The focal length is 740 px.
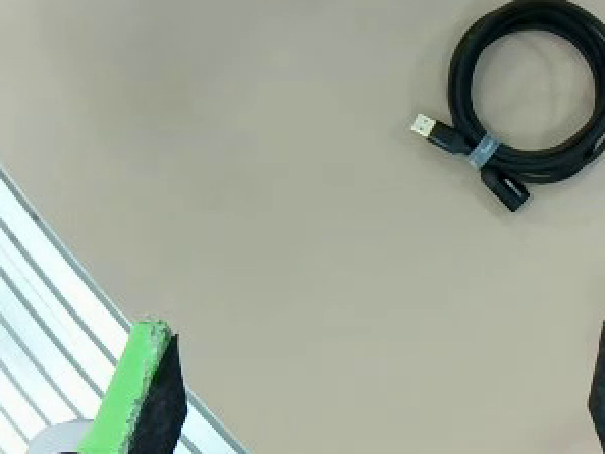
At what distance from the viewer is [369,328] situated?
465 mm

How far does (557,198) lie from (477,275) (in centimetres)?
7.3

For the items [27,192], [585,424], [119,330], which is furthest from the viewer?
[119,330]

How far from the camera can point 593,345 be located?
447 millimetres

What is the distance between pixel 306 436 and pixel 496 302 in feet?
0.488

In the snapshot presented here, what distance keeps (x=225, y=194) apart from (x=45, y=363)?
285 mm

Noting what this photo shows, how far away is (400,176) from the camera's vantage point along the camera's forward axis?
472mm

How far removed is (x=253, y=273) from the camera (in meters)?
0.478

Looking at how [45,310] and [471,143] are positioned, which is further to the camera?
[45,310]

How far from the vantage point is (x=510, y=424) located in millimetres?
449

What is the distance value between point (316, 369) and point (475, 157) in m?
0.167

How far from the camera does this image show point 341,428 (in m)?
0.462

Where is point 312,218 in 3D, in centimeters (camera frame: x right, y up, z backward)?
(0.6, 0.5, -47.6)

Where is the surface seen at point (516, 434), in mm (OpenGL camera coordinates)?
(135, -135, -448)

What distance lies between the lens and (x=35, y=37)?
51.4 cm

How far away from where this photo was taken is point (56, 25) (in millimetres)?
513

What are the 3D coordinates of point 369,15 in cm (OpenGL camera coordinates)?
(4.5, 14.3, -48.5)

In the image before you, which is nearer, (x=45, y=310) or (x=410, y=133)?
(x=410, y=133)

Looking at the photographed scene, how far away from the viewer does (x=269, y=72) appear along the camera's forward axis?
489 mm

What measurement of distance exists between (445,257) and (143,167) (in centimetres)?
20.9

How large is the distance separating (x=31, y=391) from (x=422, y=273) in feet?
1.291

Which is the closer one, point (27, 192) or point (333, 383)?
point (333, 383)

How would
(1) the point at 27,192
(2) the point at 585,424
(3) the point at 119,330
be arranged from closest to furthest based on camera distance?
(2) the point at 585,424 < (1) the point at 27,192 < (3) the point at 119,330
